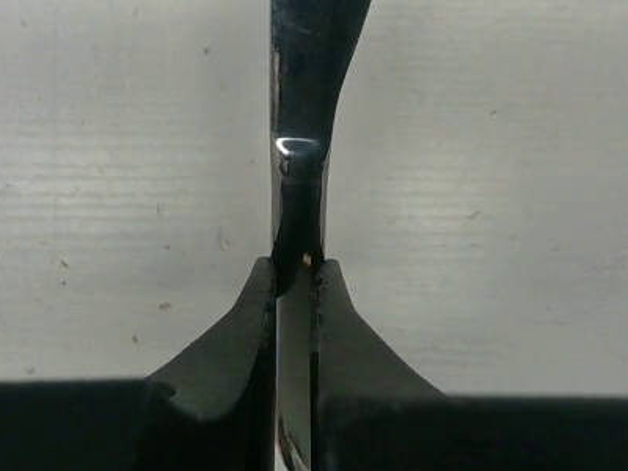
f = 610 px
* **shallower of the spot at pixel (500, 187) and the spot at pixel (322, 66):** The spot at pixel (322, 66)
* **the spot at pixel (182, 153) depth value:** 18 centimetres
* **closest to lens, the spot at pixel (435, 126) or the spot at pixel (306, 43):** The spot at pixel (306, 43)
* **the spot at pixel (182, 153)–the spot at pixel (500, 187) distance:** 10 centimetres
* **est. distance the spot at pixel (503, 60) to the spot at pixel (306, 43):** 8 centimetres
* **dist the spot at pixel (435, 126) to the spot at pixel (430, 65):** 2 centimetres
